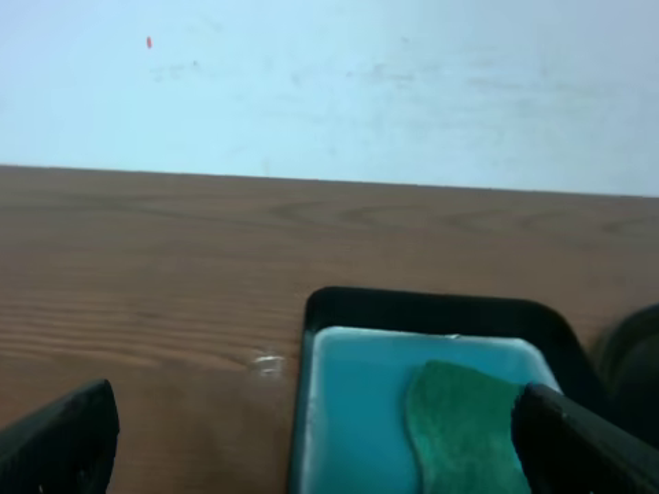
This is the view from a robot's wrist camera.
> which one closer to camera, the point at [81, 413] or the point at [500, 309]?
point at [81, 413]
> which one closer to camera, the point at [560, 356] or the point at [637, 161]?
point at [560, 356]
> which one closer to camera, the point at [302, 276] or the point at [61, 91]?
point at [302, 276]
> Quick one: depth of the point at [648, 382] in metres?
0.328
